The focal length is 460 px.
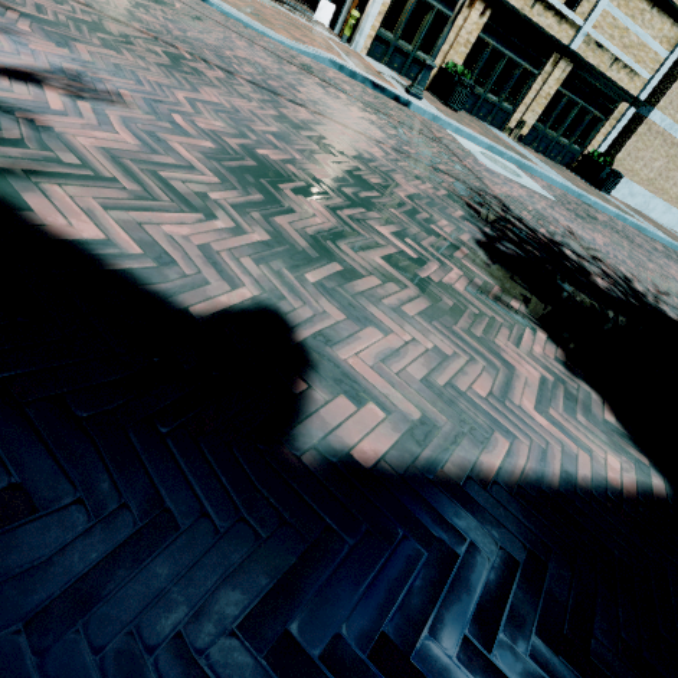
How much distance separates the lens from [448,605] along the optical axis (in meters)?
1.31

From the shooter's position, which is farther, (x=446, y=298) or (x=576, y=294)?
(x=576, y=294)

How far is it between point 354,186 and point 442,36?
340 inches

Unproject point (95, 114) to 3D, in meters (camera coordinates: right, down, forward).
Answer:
(-1.36, -1.26, 2.54)

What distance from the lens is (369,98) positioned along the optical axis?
7.88 meters

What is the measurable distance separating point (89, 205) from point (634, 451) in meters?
2.89

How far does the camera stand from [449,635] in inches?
49.4

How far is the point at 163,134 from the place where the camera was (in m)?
2.74

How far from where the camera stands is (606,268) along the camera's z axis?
6061 millimetres

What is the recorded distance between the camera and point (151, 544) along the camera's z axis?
1.10 m

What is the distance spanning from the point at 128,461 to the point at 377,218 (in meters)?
2.59

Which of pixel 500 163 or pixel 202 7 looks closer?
pixel 202 7

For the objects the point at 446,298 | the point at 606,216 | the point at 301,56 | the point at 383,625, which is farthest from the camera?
the point at 606,216

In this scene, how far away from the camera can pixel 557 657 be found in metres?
1.35

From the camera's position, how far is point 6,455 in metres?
1.10

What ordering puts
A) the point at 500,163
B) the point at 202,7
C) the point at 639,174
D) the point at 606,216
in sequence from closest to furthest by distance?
the point at 202,7 → the point at 500,163 → the point at 606,216 → the point at 639,174

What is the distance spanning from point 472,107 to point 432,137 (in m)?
9.77

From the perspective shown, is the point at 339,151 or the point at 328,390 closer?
the point at 328,390

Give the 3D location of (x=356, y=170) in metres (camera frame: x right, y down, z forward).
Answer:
(0.16, -1.54, 4.05)

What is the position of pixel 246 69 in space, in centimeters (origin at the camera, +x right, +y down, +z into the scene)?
(-106, -313, 511)

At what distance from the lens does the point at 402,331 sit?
7.46 ft

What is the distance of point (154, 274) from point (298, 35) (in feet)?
32.7

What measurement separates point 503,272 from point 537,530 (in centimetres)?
251
